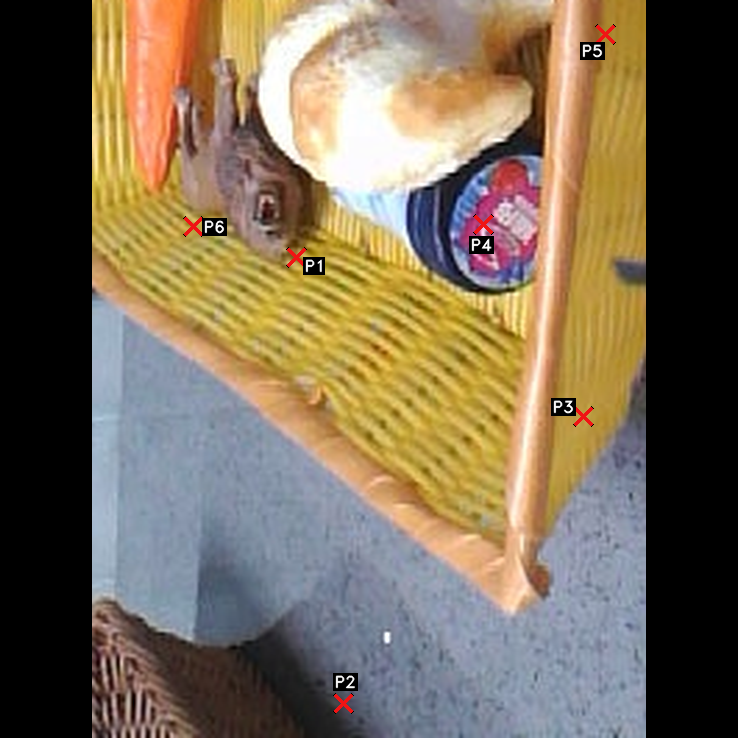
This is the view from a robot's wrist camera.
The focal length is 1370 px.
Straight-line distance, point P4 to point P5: 9 cm.
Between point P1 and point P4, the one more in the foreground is point P4.
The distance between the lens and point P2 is 59 cm.
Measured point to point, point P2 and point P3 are 29 cm apart.
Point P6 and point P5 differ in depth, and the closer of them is point P5.
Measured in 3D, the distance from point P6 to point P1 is 7 cm.
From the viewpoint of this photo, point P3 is 34 cm away.
